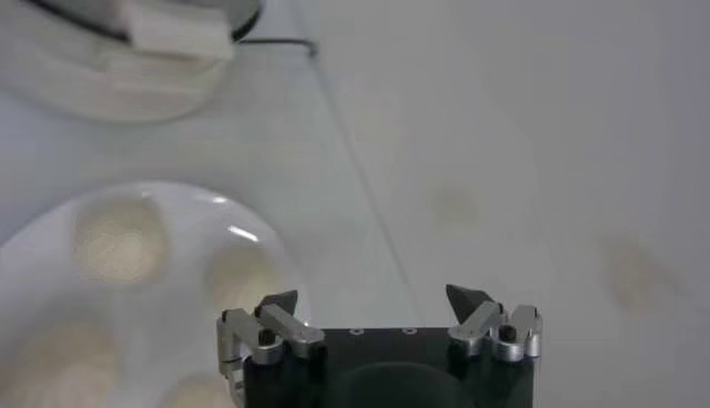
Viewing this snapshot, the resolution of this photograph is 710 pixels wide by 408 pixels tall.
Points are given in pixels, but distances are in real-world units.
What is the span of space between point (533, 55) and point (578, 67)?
52 mm

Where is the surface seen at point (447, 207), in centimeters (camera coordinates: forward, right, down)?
(53.8, 13.2, -0.4)

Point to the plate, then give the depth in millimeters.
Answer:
(44, 240), 331 millimeters

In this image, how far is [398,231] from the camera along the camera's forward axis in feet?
2.009

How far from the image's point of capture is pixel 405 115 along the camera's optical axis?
55.9cm

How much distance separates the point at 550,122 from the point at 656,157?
0.353 feet

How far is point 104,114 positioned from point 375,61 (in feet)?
1.247

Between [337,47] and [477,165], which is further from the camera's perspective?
[337,47]

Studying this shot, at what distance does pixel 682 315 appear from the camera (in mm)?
369

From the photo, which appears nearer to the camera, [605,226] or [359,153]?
[605,226]

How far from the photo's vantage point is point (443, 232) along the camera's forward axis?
0.550 metres

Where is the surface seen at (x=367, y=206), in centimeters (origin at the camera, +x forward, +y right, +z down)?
(63.0, 1.7, -0.7)

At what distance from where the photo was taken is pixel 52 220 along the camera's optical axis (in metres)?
0.337

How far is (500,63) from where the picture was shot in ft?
1.467

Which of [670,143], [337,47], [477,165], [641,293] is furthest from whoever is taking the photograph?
[337,47]

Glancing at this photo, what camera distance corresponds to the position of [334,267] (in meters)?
0.541

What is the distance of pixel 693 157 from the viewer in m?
0.342

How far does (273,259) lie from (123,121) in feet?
0.805
